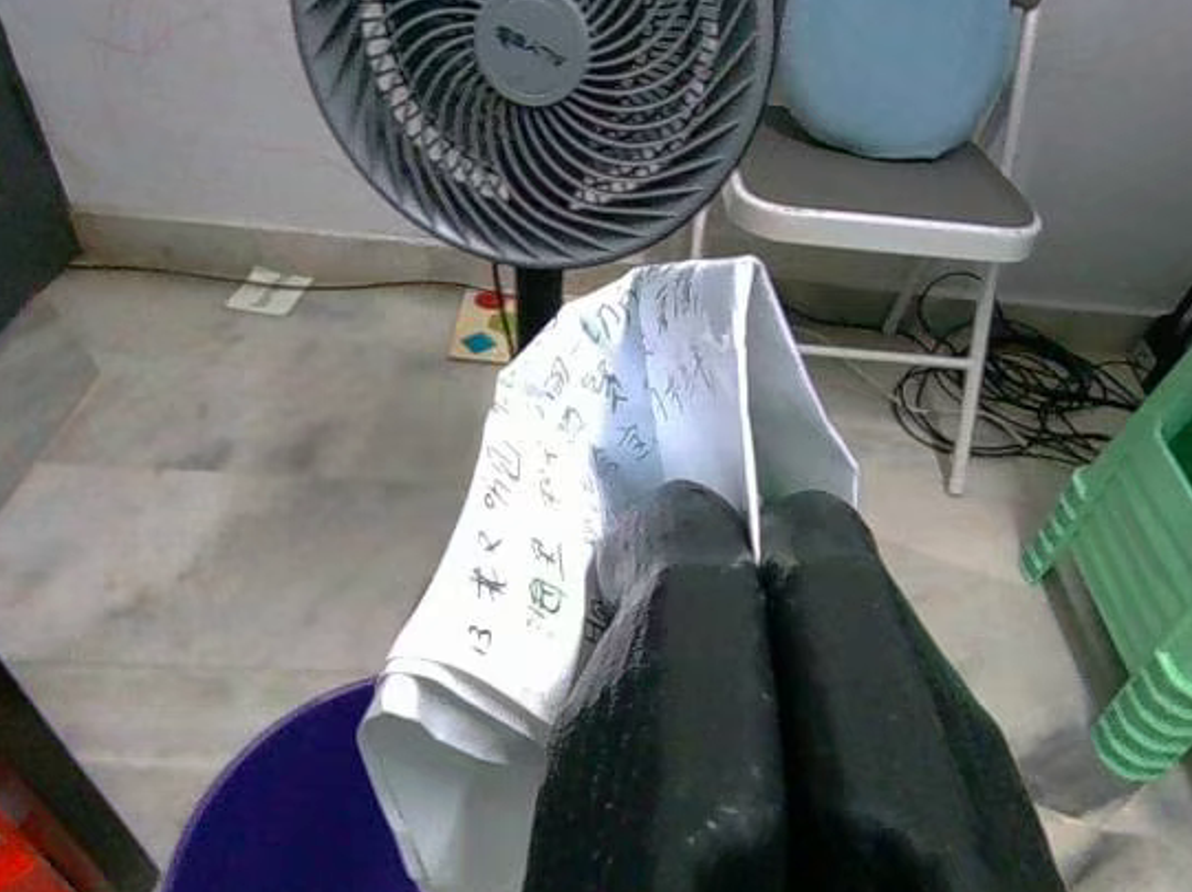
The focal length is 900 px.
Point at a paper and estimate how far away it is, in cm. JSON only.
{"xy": [664, 377], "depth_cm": 11.7}
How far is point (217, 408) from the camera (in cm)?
119.9
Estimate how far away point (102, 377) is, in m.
1.215
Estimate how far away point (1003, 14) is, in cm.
107.7
